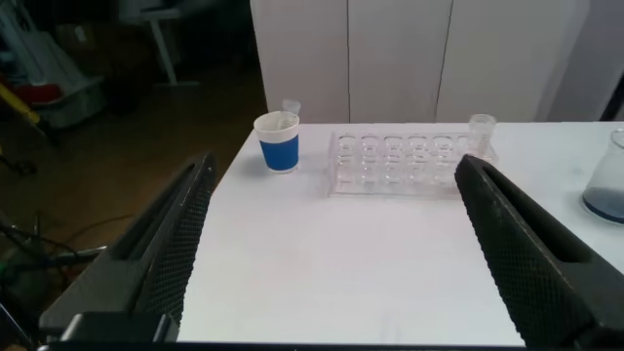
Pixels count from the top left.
Relative to the camera, the spot at pixel (38, 142) sits at a depth of 252 centimeters.
When the spot at pixel (585, 140) and the spot at pixel (70, 145) are compared by camera distance, the farther is the spot at pixel (70, 145).
The depth at the spot at pixel (327, 66) is 136 centimeters.
The spot at pixel (327, 66) and the spot at pixel (585, 140) sit about 99 centimeters from each other.
In camera coordinates, the spot at pixel (183, 203) has a depth of 9 centimeters.
Comparing the spot at pixel (556, 67) with the spot at pixel (334, 31), the nearer to the camera is the spot at pixel (556, 67).
